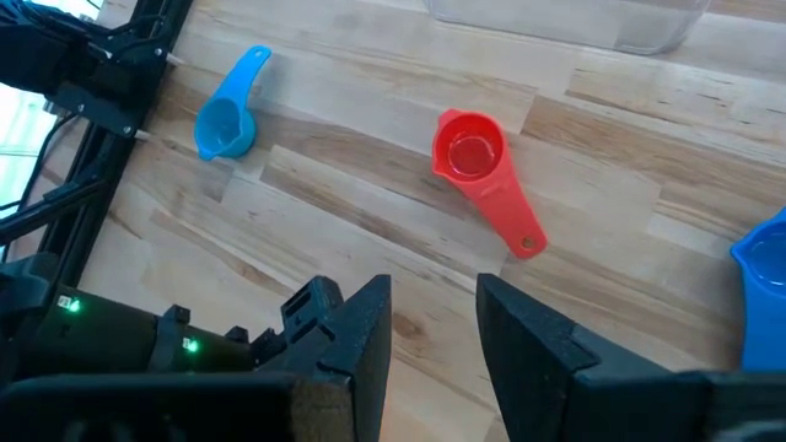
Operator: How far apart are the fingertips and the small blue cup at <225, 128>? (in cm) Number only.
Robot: 41.7
